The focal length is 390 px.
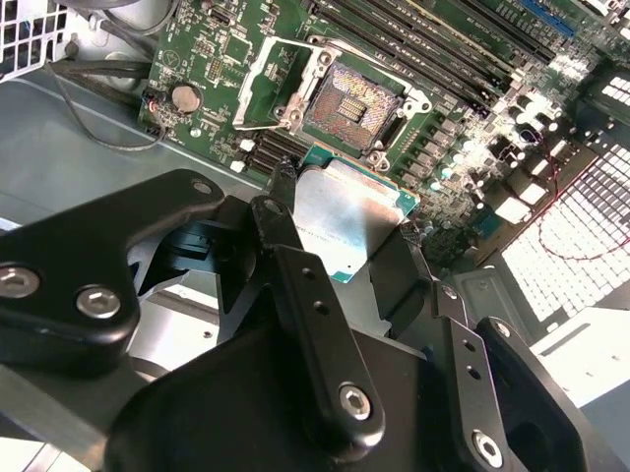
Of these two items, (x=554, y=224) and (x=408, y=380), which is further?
(x=554, y=224)

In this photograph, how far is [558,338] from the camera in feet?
0.77

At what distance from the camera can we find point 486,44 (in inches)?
10.34

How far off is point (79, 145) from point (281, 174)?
0.19 metres

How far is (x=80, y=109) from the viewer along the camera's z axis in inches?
11.18

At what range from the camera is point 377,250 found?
157mm

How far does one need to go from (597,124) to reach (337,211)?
0.800 feet

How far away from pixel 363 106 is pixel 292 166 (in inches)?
6.33

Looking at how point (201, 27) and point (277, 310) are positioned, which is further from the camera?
point (201, 27)

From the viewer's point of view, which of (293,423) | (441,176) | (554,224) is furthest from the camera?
(441,176)

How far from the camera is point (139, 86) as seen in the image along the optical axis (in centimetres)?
30.4

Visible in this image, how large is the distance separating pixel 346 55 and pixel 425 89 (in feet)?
0.21

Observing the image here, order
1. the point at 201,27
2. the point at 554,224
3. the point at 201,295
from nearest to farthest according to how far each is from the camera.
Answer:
1. the point at 201,295
2. the point at 201,27
3. the point at 554,224

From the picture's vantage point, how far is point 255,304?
0.313 ft

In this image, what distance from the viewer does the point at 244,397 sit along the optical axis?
65 millimetres

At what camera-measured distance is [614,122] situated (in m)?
0.27

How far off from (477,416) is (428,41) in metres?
0.25

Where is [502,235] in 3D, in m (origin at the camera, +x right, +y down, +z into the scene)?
(0.159, 0.001, 0.327)

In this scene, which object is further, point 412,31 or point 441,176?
point 441,176

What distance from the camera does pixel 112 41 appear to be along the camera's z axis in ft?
0.94

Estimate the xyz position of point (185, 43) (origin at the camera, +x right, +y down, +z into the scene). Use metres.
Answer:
(-0.090, -0.133, 0.270)

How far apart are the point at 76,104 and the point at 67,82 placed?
27 mm

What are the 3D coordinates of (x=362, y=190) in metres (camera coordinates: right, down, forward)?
(0.018, -0.017, 0.147)
